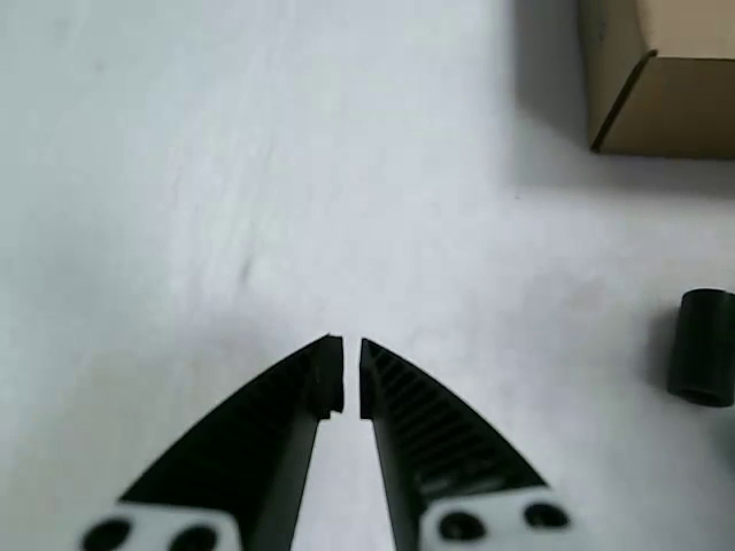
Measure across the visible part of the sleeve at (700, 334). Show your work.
Real size ≈ 3.6 cm
Opposite edges: (700, 288), (700, 404)
Apparent size = 404 - 288 = 116 px
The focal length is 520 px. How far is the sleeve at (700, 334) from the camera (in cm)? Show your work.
Distance = focal length * real size / apparent size = 520 * 3.6 / 116 = 16.1 cm
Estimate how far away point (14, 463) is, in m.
0.17
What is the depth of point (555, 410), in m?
0.17
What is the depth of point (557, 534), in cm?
7.1
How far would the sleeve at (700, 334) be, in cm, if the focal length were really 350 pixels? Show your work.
Distance = focal length * real size / apparent size = 350 * 3.6 / 116 = 10.9 cm
